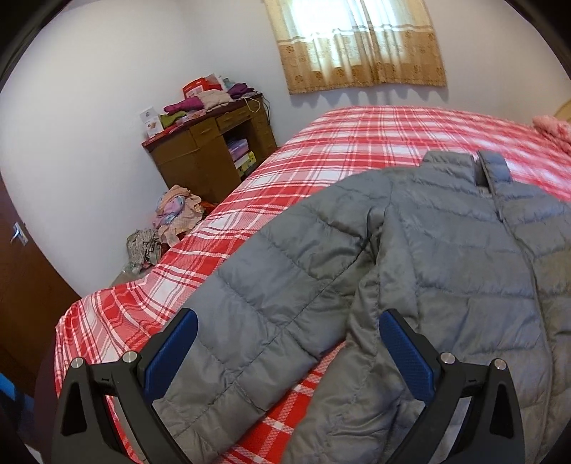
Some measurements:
the depth at the grey quilted puffer jacket at 446,257? Answer in cm.
Answer:
17.6 cm
So how far is the grey quilted puffer jacket at 446,257 from the wooden desk at 211,150? Answer in cm.
Answer:
165.9 cm
The wooden desk at 211,150 or the red plaid bed at 357,143, which one's closer?
Answer:
The red plaid bed
For this image, determine the depth of point 232,370. Answer in cm.
Answer:
17.2 cm
Need depth of point 145,247 from the camera. Answer in cm.
Answer:
140.9 cm
Give the range difference of point 435,86 relative to point 112,347. Answer in cm.
Answer:
96.4 cm
